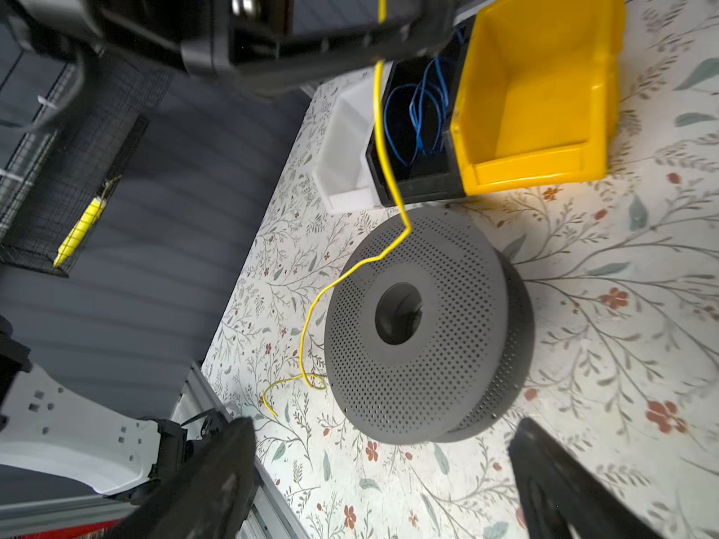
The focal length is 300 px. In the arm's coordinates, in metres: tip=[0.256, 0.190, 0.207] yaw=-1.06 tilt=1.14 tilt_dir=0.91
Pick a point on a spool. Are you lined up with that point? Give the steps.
Spool: pixel (458, 327)
Where the gripper would land if it went straight down: (546, 442)
Error right in the image ≈ -0.028 m
Error up in the image ≈ 0.072 m
Image right, in the arm's axes = (cos(yaw), sin(yaw)) = (cos(-1.06), sin(-1.06)) = (0.489, -0.872)
Image up, in the arm's axes = (-sin(yaw), cos(yaw)) = (0.872, 0.489)
Move = error right × image right + error up × image up = -0.028 × (0.489, -0.872) + 0.072 × (0.872, 0.489) = (0.049, 0.060) m
Goal = tip + move = (0.256, 0.190) + (0.049, 0.060) = (0.305, 0.250) m
Distance to move = √(0.049² + 0.060²) = 0.077 m
Lined up (within 0.02 m)? 0.077 ≥ 0.02, so no
